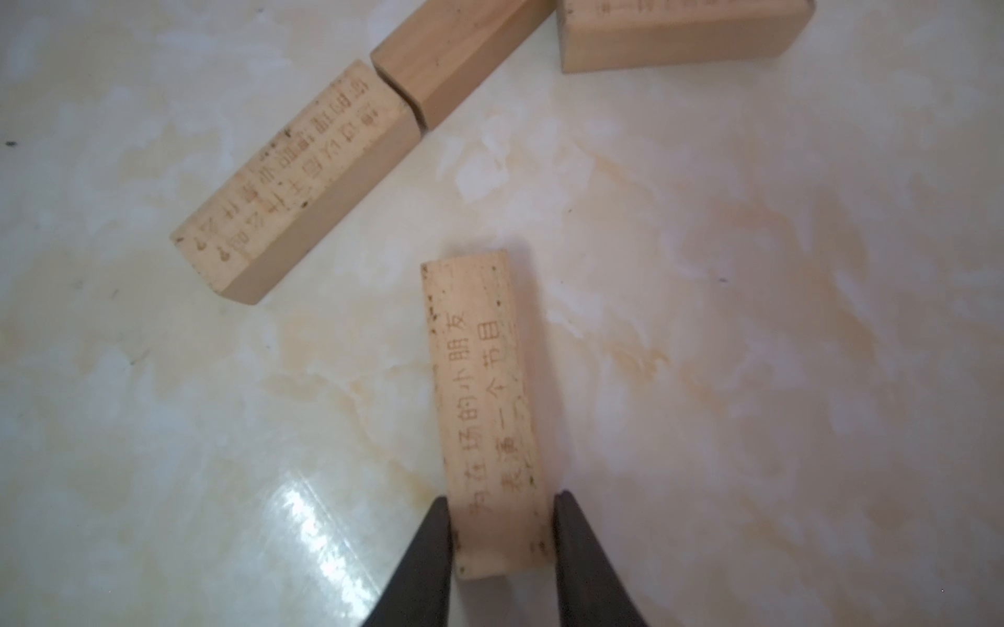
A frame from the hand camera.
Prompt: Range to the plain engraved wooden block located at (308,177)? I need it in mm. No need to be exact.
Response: 104 millimeters

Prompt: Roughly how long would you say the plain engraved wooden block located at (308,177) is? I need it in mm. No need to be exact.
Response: 75 millimeters

